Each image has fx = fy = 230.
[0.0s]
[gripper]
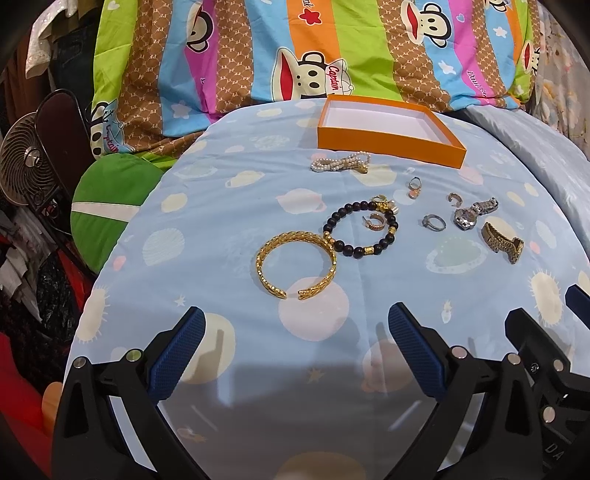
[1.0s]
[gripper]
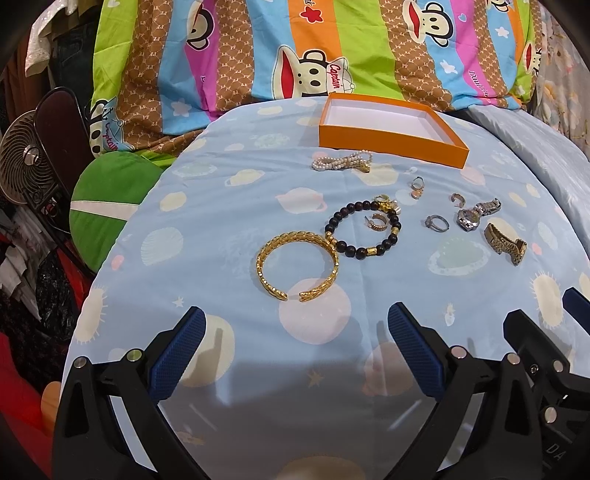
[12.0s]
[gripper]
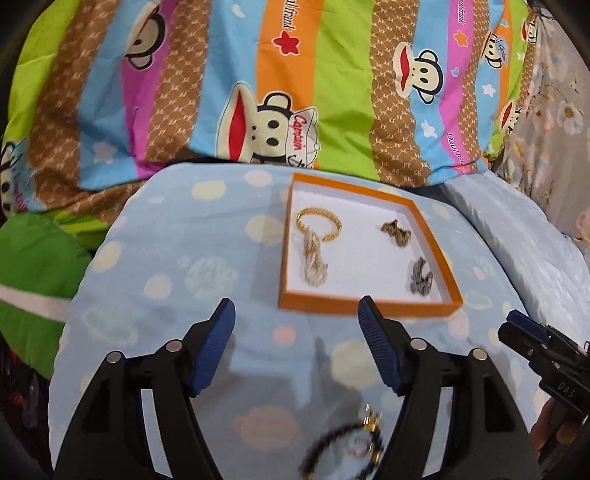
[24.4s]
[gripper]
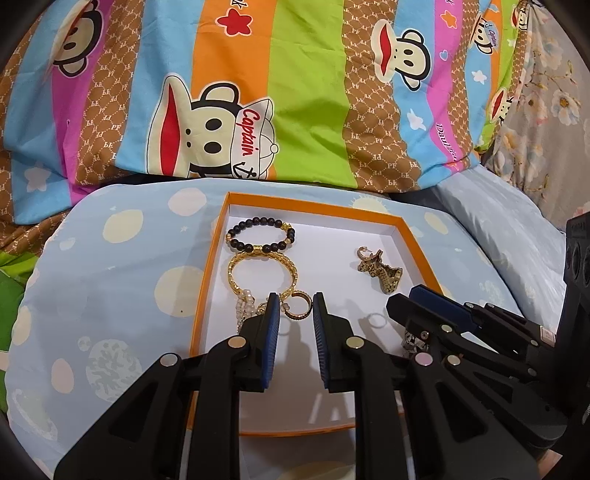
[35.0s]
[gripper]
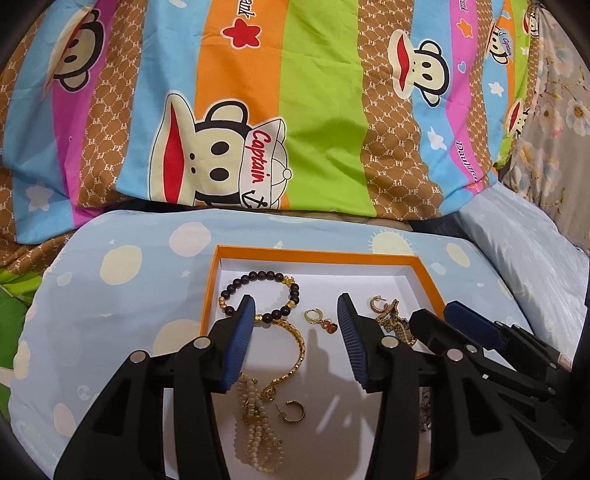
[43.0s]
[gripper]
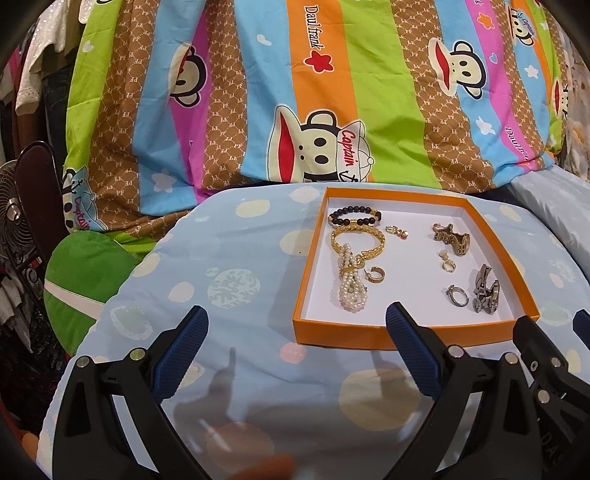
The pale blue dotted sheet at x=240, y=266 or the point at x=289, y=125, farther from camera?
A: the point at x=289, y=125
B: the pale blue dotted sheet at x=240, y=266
A: the point at x=289, y=125
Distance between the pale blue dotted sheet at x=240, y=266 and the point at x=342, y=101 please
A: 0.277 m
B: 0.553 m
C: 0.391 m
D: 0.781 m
C: 0.391 m
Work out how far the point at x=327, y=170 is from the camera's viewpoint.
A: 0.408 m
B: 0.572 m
A: 0.408 m
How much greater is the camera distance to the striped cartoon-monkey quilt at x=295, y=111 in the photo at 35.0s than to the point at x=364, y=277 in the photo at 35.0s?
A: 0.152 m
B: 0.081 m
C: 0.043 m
B: 0.081 m
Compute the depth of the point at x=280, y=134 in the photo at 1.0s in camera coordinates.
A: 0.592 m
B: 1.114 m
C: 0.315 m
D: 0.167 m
C: 0.315 m
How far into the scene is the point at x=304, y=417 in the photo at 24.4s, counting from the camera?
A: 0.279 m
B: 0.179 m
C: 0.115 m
C: 0.115 m
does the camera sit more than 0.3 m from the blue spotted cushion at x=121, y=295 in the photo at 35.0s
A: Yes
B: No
B: No
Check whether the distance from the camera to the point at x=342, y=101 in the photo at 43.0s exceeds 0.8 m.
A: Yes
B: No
B: No
